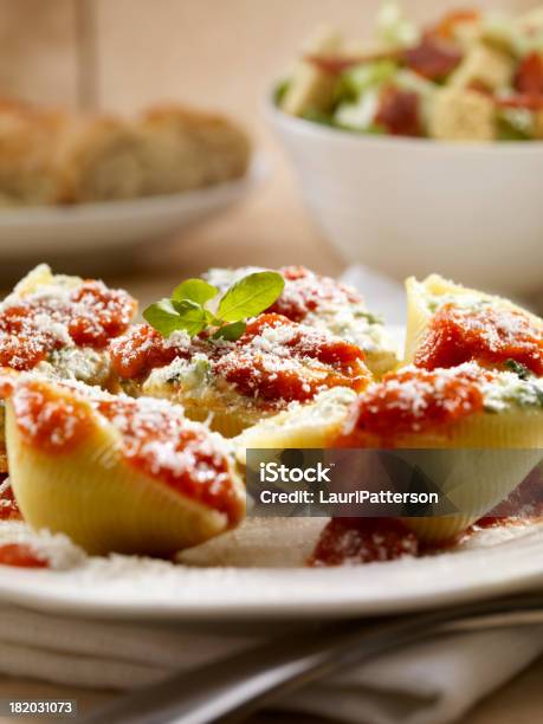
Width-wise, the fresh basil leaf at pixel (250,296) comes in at 1.0 centimetres.
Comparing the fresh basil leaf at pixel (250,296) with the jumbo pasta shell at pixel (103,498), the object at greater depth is the fresh basil leaf.
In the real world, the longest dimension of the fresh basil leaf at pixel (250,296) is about 1.9 centimetres.
